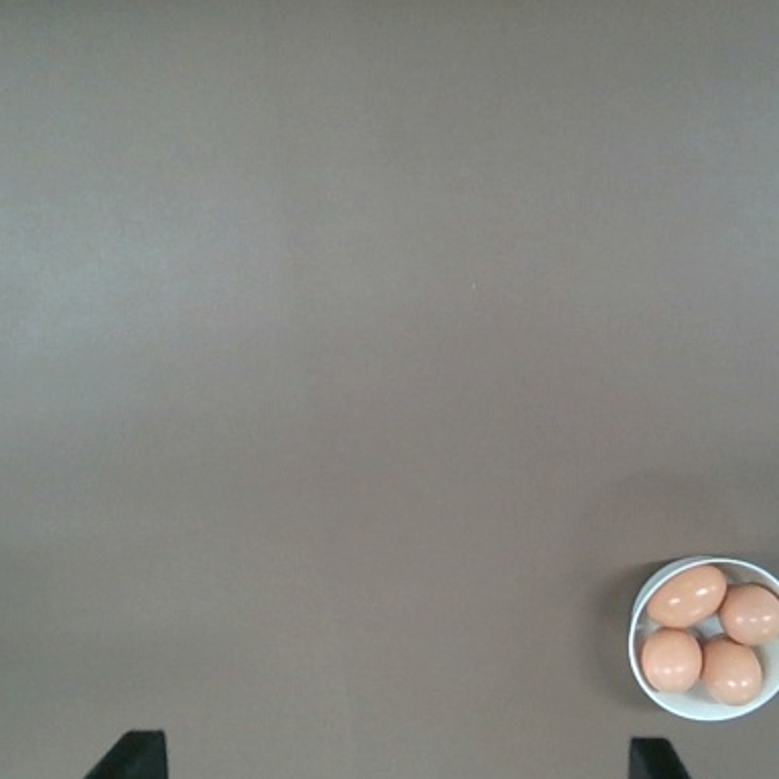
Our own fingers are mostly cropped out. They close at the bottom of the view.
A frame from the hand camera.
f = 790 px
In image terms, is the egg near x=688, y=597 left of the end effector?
No
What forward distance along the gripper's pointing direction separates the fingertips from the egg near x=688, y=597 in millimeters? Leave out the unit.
369
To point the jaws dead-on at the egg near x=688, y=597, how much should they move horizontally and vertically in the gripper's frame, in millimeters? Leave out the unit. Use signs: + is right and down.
174, 73
